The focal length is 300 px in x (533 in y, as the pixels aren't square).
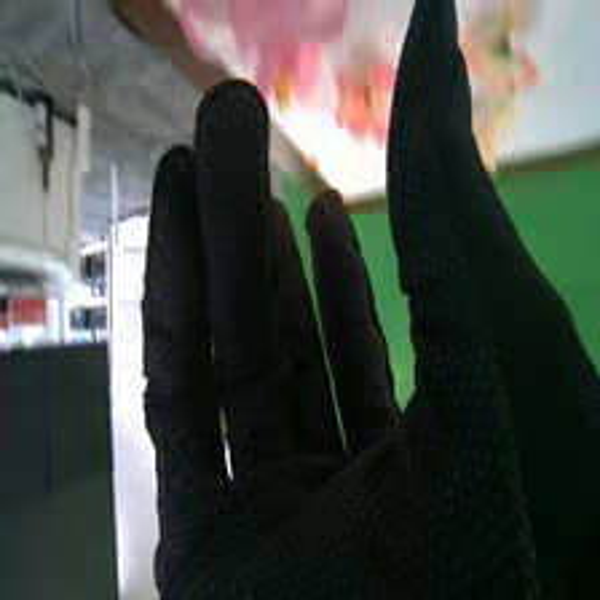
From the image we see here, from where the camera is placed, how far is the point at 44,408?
1.763 ft

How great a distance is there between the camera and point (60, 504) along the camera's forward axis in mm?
542

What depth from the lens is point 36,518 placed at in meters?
0.51

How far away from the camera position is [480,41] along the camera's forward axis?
0.569 ft

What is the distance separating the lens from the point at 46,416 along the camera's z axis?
1.766 feet

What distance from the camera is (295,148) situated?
271mm

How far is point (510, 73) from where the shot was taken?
0.576 ft

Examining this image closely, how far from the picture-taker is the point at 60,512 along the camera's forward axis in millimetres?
541

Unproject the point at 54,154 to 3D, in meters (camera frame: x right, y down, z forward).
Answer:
(-1.420, -0.464, 1.717)

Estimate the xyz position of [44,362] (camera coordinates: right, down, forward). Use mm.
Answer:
(-471, 67, 546)

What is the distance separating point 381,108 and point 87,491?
66.9 centimetres

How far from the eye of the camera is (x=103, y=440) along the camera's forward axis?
615 mm

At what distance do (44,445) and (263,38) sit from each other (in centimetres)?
62.6

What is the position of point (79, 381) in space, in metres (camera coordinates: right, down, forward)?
(-0.439, 0.092, 0.587)
